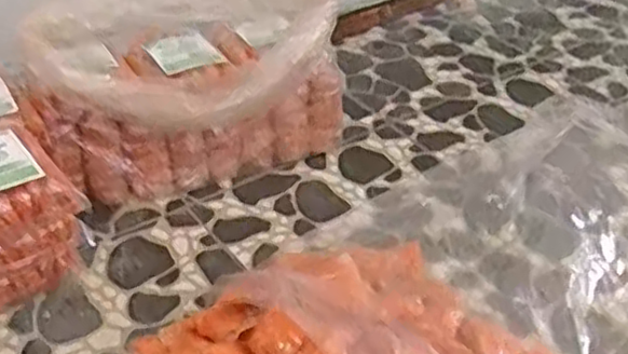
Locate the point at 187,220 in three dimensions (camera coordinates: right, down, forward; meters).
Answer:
(-0.179, 0.062, 1.037)

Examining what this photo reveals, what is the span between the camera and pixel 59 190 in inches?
31.37

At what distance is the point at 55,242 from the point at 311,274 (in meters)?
0.298

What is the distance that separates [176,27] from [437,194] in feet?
1.469

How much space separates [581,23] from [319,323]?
43.60 inches

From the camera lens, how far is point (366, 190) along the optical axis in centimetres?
113.5

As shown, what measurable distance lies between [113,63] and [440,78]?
0.671 m

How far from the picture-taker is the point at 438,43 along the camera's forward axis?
153.5cm

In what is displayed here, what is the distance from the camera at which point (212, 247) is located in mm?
1003

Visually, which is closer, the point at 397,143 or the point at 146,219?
the point at 146,219

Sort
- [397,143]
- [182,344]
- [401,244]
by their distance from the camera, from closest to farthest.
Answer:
[182,344]
[401,244]
[397,143]

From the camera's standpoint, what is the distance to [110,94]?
912mm

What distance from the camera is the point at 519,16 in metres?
1.654

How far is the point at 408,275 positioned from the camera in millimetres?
934

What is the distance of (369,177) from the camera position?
116.6 centimetres

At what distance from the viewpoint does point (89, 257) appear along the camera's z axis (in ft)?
3.132

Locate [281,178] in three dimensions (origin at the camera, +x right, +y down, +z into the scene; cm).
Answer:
(-5.2, 0.3, 115.0)

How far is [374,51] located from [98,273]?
791mm

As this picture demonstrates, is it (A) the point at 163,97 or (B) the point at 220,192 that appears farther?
(B) the point at 220,192

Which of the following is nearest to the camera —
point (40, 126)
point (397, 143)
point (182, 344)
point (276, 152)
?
point (182, 344)

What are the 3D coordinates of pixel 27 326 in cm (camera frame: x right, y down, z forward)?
(-34.7, 18.1, 86.3)

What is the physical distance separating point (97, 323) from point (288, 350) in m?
0.250

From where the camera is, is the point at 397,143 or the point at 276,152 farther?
the point at 397,143
